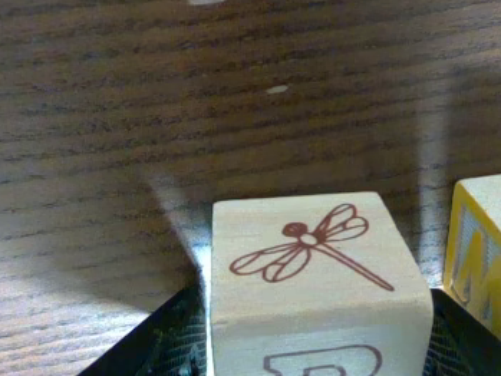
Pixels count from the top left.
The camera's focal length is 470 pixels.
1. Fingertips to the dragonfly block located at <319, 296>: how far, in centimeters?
3.1 cm
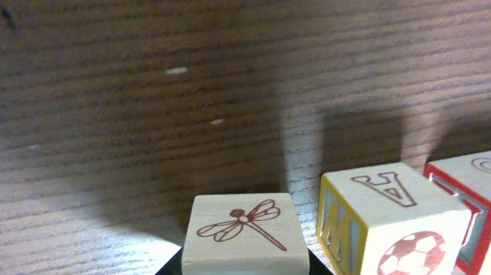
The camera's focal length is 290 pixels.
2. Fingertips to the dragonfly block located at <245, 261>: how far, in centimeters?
2.8 cm
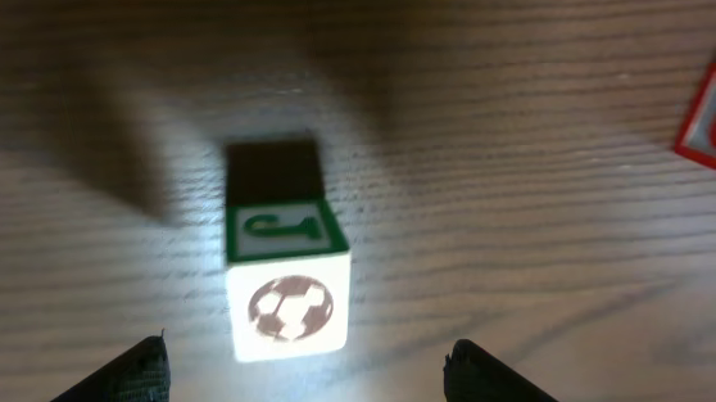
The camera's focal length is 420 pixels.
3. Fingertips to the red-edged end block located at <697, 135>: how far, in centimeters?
14.8 cm
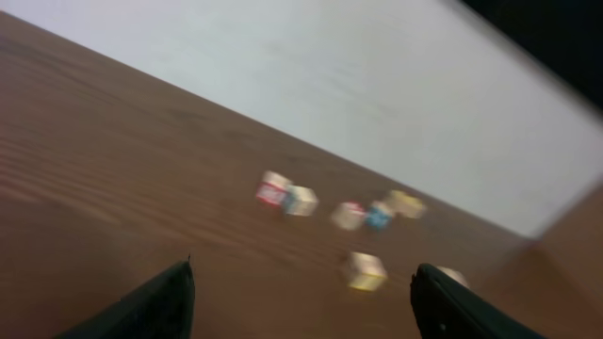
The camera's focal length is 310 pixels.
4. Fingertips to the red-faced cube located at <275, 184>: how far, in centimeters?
32.1 cm
